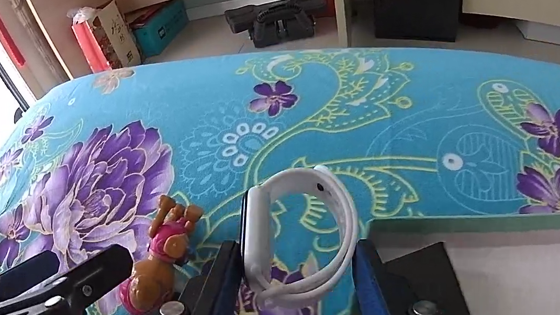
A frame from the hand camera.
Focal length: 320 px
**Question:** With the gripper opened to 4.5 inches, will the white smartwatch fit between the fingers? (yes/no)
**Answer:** Yes

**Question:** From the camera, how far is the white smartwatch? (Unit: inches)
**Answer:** It's roughly 5.6 inches from the lens.

